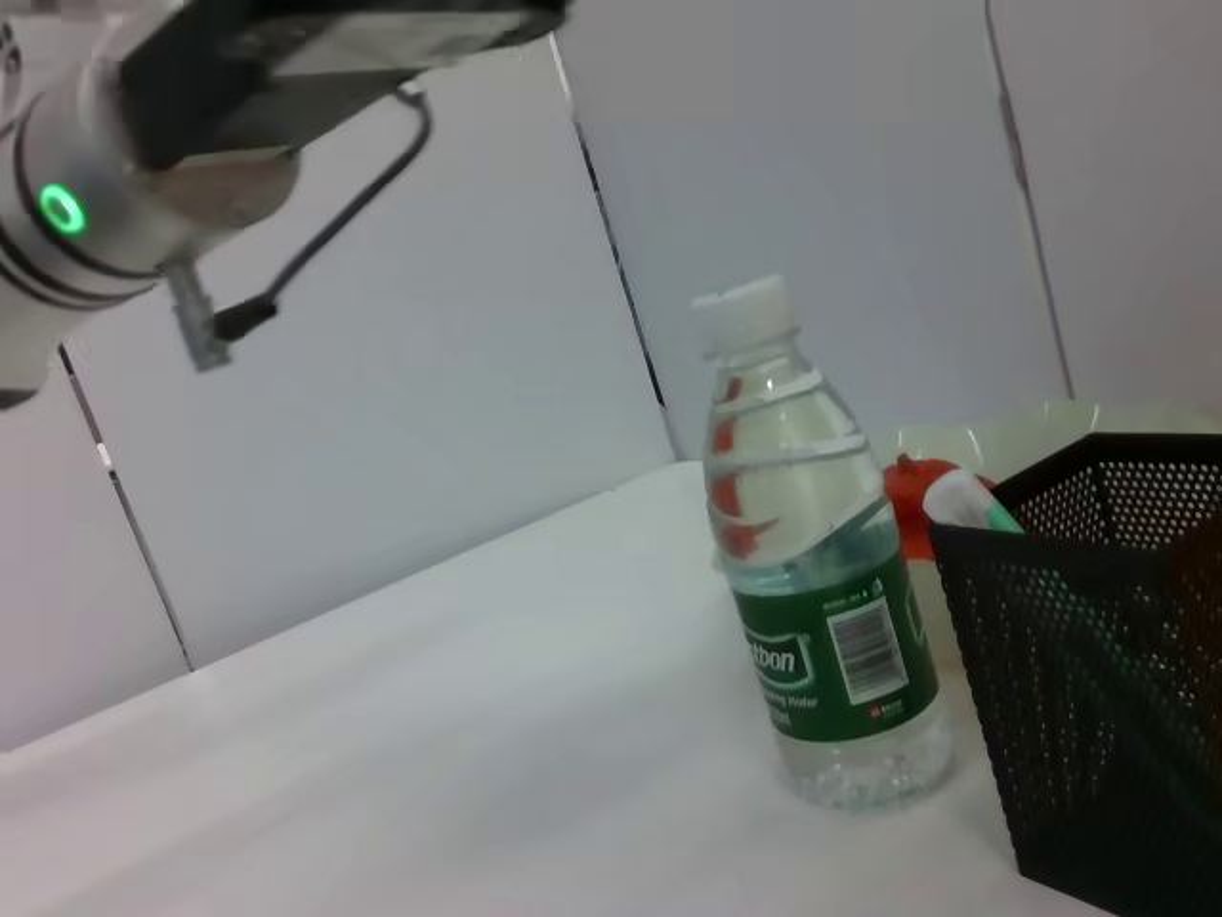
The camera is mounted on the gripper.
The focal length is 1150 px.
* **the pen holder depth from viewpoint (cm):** 27.6
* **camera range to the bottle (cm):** 36.5
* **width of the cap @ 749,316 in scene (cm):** 1.9
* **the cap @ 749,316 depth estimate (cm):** 36.2
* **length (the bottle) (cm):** 17.7
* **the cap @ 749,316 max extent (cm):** 2.8
